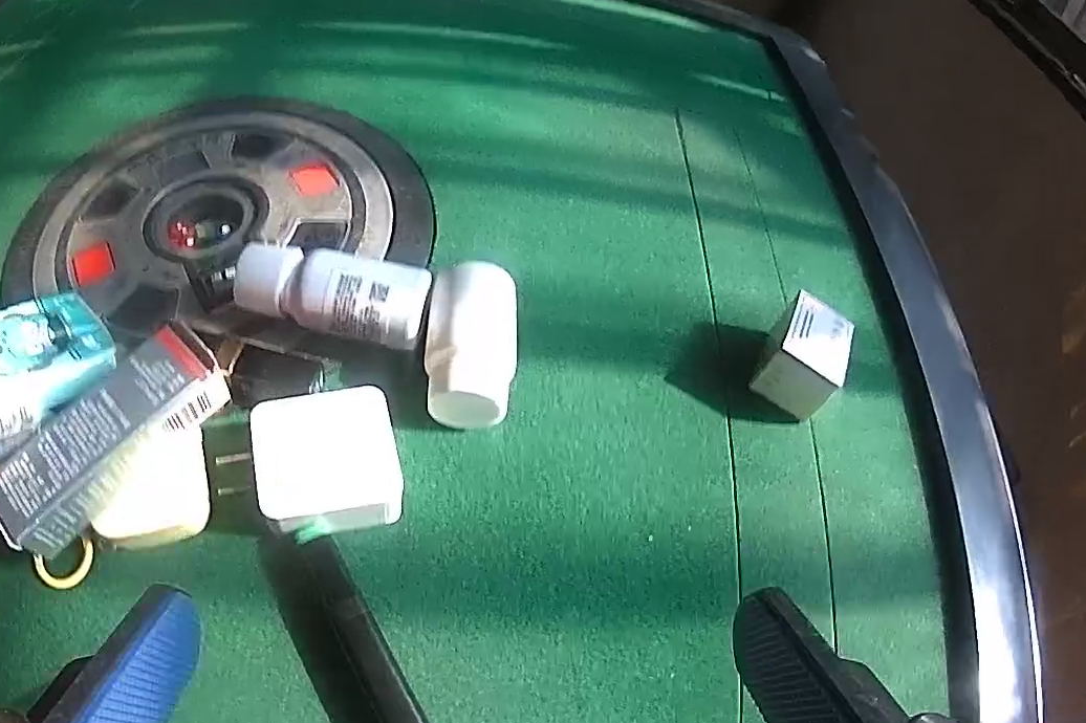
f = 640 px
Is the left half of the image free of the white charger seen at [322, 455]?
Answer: no
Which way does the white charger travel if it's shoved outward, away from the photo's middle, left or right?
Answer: left
